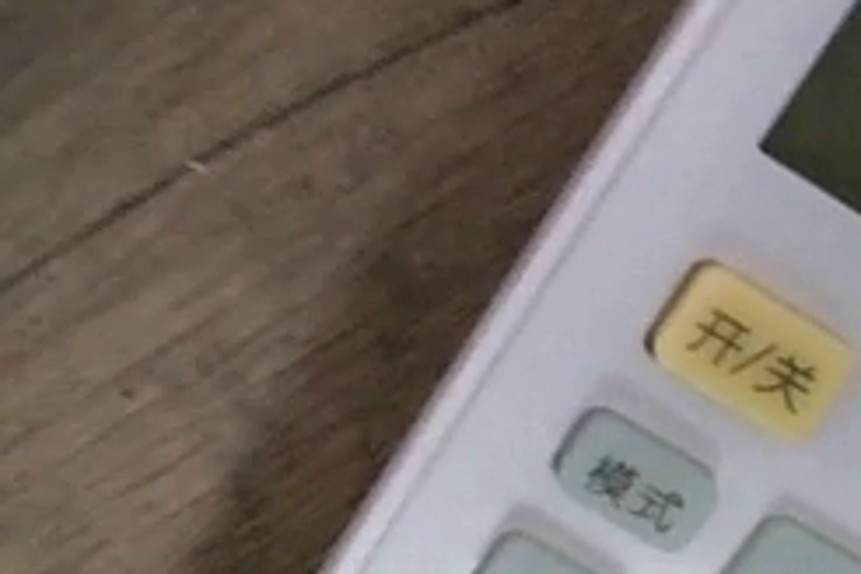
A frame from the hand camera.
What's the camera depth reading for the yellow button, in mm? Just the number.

86

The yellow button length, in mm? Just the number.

12

